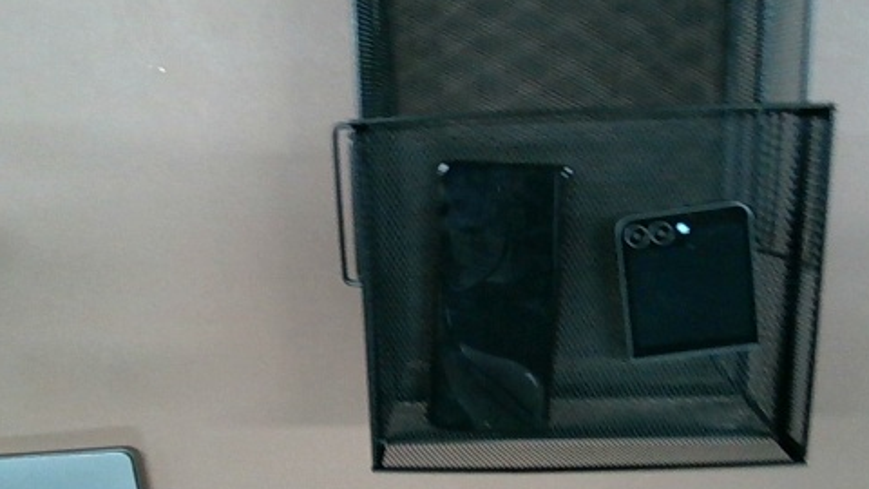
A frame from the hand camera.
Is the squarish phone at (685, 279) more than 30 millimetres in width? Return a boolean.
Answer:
true
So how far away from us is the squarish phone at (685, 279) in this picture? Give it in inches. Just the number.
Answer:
15.0
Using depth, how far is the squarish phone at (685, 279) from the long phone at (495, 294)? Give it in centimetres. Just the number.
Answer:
10.3
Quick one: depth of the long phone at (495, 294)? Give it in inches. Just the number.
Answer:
15.4
